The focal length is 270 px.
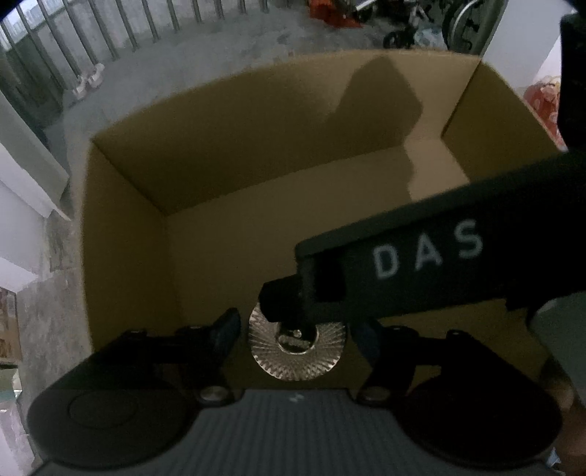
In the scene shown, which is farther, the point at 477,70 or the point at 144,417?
the point at 477,70

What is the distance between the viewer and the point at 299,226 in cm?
21.8

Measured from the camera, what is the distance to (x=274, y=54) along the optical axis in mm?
1078

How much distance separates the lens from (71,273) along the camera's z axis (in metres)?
0.70

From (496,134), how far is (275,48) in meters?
1.32

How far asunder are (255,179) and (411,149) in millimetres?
163

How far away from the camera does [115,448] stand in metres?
0.03

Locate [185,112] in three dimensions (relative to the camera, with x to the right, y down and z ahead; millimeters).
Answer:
(-69, -86, 146)

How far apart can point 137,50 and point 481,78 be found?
1.90 m

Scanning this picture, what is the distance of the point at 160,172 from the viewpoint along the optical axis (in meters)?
0.18

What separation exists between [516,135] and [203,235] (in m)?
0.29

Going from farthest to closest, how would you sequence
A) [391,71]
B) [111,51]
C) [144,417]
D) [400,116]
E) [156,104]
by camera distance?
[111,51] → [400,116] → [391,71] → [156,104] → [144,417]

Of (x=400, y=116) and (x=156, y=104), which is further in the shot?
(x=400, y=116)

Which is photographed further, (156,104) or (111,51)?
(111,51)

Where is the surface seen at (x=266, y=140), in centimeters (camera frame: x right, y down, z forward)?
(-2.1, -8.4, 19.5)

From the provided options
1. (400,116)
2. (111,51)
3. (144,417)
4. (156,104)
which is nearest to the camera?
(144,417)

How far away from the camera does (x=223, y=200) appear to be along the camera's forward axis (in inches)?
8.98

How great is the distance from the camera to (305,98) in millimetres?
172

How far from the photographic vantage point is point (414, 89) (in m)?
0.19

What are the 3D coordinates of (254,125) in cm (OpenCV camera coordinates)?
(-2.8, -8.8, 17.7)

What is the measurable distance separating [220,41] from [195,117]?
4.899 feet

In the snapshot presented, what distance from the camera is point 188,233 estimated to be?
21.7 centimetres

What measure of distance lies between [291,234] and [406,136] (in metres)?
0.16
